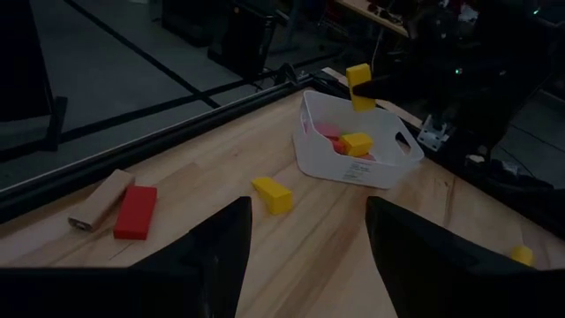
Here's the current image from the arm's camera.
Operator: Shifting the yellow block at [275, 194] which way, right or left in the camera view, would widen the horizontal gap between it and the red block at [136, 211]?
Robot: Right.
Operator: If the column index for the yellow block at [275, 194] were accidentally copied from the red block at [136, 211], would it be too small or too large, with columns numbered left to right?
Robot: Too small.
